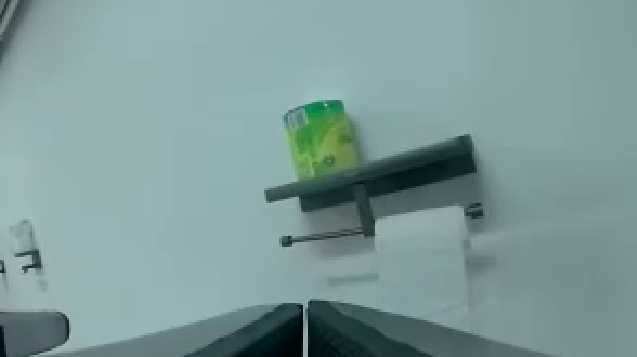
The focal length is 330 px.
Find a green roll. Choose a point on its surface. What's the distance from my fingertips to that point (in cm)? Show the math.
Where the fingertips would meet: pixel (288, 294), depth ≈ 10.7 cm
Green roll: pixel (319, 139), depth ≈ 43.6 cm
Forward = object depth − fingertip depth = 43.6 − 10.7 = 32.9 cm
Right of the fingertips ≈ 2.1 cm
Down from the fingertips ≈ -5.5 cm
Total distance = √(forward² + right² + down²) = √(32.9² + 2.1² + (-5.5)²) = 33.4 cm
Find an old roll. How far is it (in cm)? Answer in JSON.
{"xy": [425, 236], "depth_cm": 35.7}
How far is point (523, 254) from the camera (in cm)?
38.1
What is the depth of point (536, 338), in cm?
36.3
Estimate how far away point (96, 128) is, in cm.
92.0
